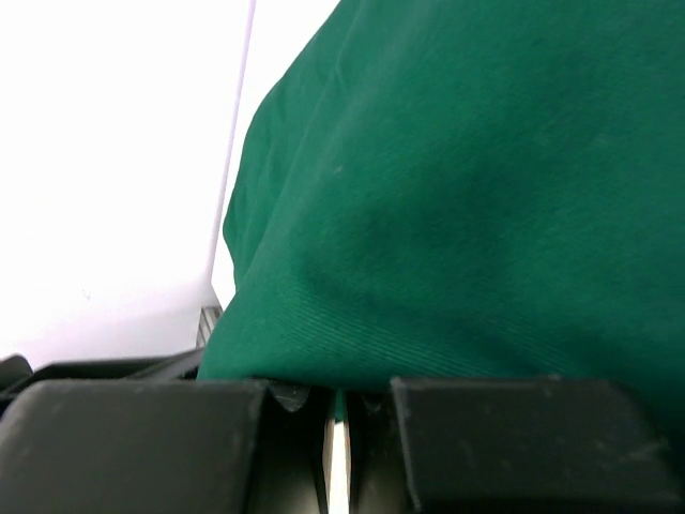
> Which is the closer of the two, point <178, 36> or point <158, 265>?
point <178, 36>
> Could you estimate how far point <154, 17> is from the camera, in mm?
approx. 481 mm
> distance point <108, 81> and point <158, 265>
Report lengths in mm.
approx. 240 mm
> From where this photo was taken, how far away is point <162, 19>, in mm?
approx. 484 mm
